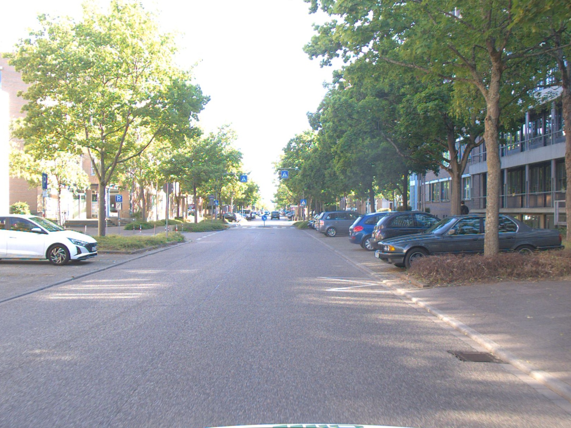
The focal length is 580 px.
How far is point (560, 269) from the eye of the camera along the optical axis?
40.1 feet

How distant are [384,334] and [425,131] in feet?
85.3

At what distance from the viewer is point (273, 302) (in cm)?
1003

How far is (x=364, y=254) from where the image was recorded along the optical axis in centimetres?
2140

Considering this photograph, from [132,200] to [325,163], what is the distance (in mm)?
27709

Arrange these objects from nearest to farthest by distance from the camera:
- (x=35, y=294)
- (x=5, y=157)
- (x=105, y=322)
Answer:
(x=105, y=322)
(x=35, y=294)
(x=5, y=157)

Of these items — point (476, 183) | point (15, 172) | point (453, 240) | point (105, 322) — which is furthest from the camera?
point (476, 183)

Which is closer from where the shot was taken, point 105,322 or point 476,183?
point 105,322

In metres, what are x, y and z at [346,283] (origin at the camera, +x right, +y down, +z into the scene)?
(1.37, 1.49, 12.95)

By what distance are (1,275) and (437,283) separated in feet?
35.5

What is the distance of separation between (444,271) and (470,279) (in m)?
0.68

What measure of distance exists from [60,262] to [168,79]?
28.3 feet

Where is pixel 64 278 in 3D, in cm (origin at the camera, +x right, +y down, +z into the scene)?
(-549, 153, 1434)

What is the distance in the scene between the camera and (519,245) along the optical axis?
1494 centimetres

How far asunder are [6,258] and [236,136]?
192 ft

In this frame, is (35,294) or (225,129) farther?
(225,129)

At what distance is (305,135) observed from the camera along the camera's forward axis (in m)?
78.6

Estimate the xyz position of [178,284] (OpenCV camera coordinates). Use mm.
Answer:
(-2299, 1454, 12454)

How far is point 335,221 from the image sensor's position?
3758 centimetres

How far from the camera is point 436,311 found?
9307 mm

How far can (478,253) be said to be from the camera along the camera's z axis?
48.5 ft

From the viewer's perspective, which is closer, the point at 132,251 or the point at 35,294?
the point at 35,294

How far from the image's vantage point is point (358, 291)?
11.5m
